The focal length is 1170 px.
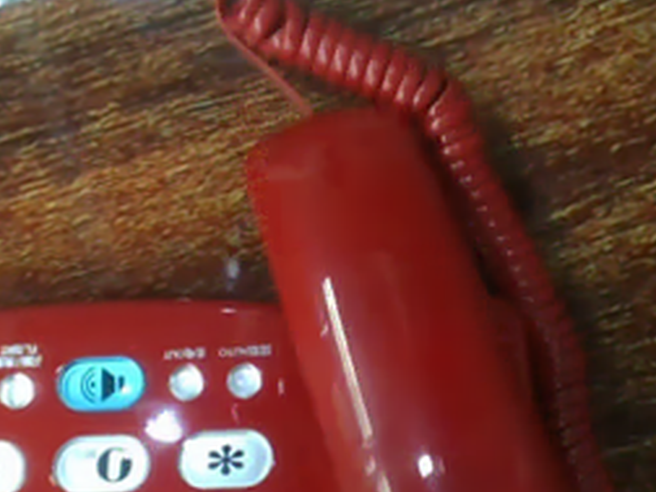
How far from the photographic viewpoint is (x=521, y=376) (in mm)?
292

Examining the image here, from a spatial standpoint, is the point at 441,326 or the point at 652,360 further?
the point at 652,360

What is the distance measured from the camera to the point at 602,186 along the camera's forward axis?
315 mm

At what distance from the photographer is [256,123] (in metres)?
0.31

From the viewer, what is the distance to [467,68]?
315mm

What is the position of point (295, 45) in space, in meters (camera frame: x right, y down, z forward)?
(-0.008, -0.051, 0.306)

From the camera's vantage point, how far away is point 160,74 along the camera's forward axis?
1.026 feet

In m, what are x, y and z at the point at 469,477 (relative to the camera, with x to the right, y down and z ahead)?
(0.033, 0.054, 0.272)

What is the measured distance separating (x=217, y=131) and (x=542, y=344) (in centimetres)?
10.2

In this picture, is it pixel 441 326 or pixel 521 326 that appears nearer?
pixel 441 326

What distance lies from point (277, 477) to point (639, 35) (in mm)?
149

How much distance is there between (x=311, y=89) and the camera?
0.31m

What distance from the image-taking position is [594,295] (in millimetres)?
316

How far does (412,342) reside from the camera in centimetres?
27.5

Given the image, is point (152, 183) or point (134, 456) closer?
point (134, 456)

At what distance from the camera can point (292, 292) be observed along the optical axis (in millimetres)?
284

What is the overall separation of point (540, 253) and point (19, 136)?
142 mm

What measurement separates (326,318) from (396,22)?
86 millimetres

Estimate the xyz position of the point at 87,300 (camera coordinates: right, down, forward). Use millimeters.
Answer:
(-65, 15, 315)

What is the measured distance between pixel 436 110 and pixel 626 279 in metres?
0.07

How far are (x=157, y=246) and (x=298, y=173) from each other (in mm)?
50
